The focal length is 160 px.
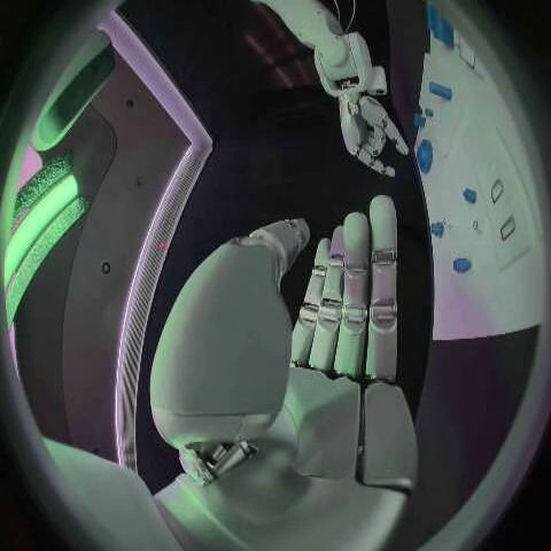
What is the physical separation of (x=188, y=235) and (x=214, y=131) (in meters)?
1.201

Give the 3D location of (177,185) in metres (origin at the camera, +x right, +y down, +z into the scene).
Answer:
(-0.967, -0.694, 1.221)

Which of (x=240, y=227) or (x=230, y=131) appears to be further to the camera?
(x=230, y=131)

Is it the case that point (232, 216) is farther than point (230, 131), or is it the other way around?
point (230, 131)

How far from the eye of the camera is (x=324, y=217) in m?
0.801

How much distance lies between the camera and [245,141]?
1.278 m

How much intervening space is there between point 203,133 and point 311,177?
146.1 centimetres

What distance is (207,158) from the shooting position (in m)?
1.454

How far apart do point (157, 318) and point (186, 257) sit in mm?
451

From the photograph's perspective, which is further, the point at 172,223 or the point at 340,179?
the point at 172,223

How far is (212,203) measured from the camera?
114.5 cm

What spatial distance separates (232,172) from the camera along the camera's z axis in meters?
1.188

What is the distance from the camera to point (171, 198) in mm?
1178

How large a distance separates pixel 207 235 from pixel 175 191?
0.631 meters

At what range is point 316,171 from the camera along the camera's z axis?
2.941 ft

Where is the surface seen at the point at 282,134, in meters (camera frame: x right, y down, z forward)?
(0.035, -0.945, 1.113)

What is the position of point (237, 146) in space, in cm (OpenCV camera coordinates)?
(-40.6, -101.2, 130.3)

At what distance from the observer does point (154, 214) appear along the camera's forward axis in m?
1.056

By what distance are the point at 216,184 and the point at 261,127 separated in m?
0.630

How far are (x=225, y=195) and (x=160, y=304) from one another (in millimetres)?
859

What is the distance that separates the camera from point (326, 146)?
0.921 m
